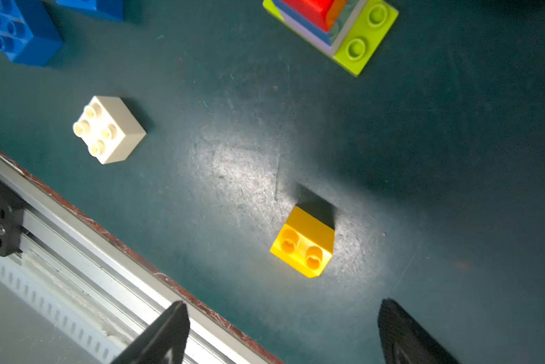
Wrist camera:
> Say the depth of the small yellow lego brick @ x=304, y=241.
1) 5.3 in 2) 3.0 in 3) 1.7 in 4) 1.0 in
1
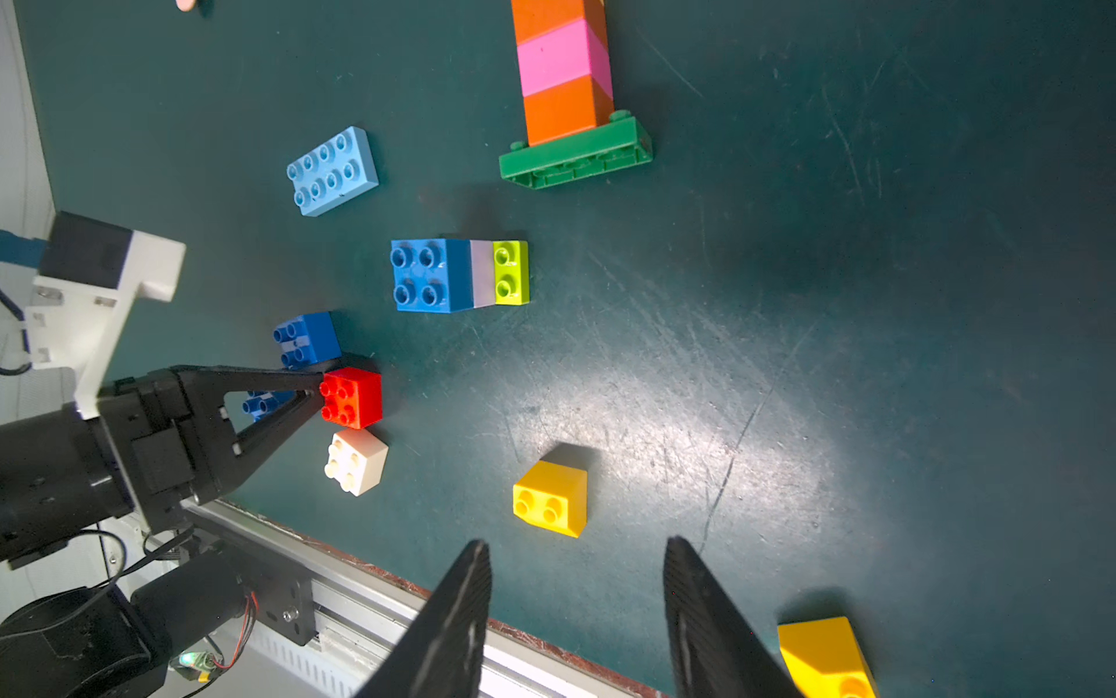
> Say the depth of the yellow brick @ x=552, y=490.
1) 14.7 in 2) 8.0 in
2
